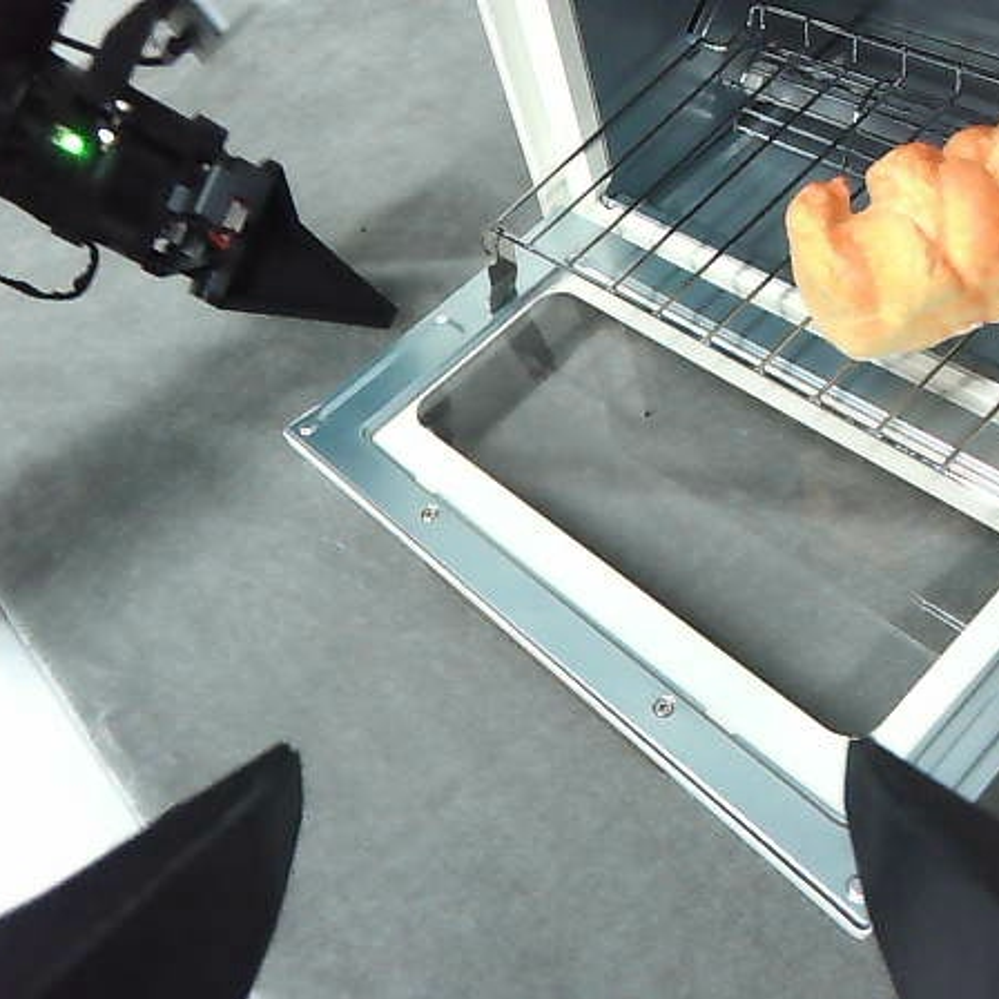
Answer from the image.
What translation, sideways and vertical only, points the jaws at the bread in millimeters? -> 121mm right and 50mm up
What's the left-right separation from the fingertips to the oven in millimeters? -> 80mm right
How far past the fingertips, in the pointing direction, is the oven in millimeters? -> 253mm
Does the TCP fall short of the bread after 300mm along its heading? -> nope
